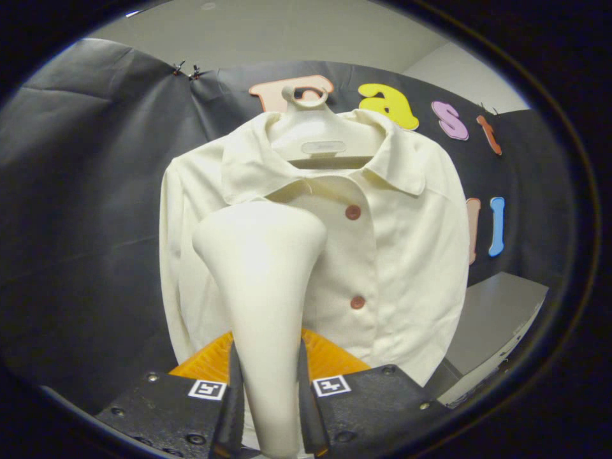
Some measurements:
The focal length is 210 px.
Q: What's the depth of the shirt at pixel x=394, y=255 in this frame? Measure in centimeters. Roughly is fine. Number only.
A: 20
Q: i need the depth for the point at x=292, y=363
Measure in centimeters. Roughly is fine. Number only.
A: 9
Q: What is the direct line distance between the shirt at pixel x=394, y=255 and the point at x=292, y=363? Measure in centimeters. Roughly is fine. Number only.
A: 16
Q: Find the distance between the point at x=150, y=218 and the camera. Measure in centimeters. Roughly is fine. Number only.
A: 34
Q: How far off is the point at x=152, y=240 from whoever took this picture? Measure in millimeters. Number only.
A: 327
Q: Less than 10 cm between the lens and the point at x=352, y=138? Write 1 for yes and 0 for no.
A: 0
